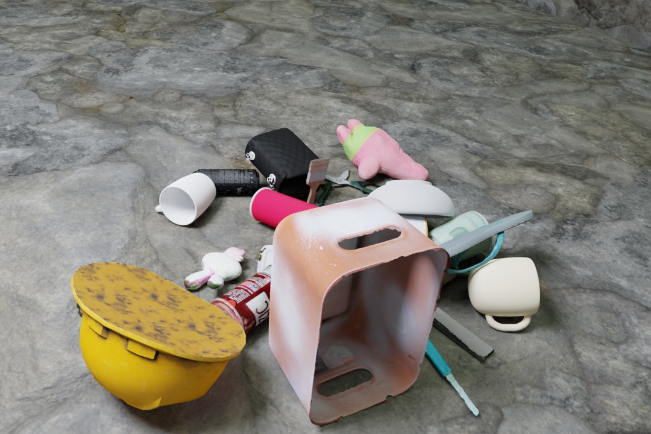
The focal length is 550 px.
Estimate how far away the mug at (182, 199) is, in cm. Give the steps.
Opposite edges: (208, 176), (167, 218)
Physical size ~ 11.5 cm
Size in pixels = sqrt((208 - 167)**2 + (218 - 176)**2) = 59 px
Distance = focal length * physical size / size in pixels = 550 * 11.5 / 59 = 107.2 cm
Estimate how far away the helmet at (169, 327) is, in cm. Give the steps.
Opposite edges: (79, 338), (246, 338)
Physical size ~ 22.1 cm
Size in pixels = 246 - 79 = 167 px
Distance = focal length * physical size / size in pixels = 550 * 22.1 / 167 = 72.8 cm
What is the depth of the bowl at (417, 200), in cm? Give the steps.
Opposite edges: (368, 195), (452, 201)
Physical size ~ 16.4 cm
Size in pixels = sqrt((452 - 368)**2 + (201 - 195)**2) = 84 px
Distance = focal length * physical size / size in pixels = 550 * 16.4 / 84 = 107.4 cm
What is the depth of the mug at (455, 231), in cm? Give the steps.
Opposite edges: (430, 238), (488, 222)
Physical size ~ 11.2 cm
Size in pixels = sqrt((488 - 430)**2 + (238 - 222)**2) = 60 px
Distance = focal length * physical size / size in pixels = 550 * 11.2 / 60 = 102.7 cm
